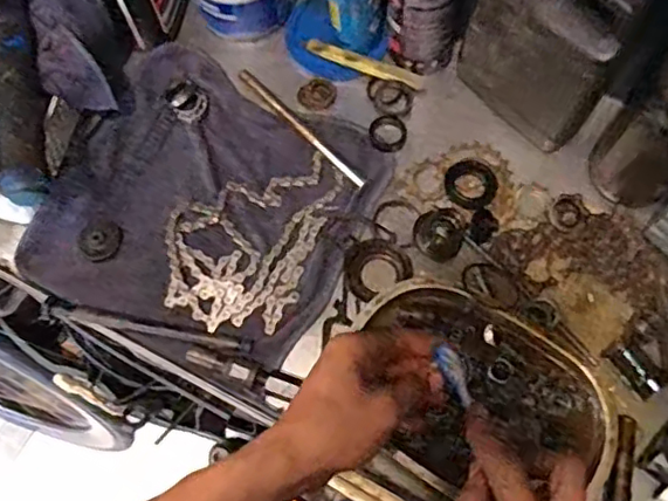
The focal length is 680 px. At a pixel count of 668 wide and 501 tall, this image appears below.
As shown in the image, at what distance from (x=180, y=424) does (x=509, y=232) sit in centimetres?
45.5

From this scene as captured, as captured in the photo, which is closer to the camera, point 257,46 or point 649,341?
point 649,341

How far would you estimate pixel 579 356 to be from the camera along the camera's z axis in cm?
57.5

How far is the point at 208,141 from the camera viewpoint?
2.169 feet

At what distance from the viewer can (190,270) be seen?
602 mm

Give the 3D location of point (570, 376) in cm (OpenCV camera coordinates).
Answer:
(19.4, 10.3, 56.3)

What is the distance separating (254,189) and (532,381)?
30.0 centimetres

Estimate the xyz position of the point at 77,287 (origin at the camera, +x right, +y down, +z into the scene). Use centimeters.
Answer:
(-22.6, 3.2, 60.4)

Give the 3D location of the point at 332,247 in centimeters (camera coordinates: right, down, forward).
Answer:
(-0.1, -0.3, 61.5)

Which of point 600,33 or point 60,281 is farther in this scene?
point 60,281

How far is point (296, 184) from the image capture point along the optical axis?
2.104ft

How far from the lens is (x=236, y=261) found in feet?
1.992

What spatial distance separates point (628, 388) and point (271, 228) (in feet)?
1.087

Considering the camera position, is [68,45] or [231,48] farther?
[231,48]

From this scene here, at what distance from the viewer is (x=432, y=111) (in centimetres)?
66.8

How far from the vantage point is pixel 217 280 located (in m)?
0.600

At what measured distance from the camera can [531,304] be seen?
59.6cm

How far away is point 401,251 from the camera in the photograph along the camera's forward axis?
2.011ft

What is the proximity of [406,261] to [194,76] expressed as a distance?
0.283 m

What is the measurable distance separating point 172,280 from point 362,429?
25.0 centimetres

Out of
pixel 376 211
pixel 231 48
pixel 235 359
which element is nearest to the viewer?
pixel 235 359

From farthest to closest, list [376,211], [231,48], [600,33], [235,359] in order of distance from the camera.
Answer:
[231,48] > [376,211] > [235,359] > [600,33]

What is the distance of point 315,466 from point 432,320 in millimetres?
202
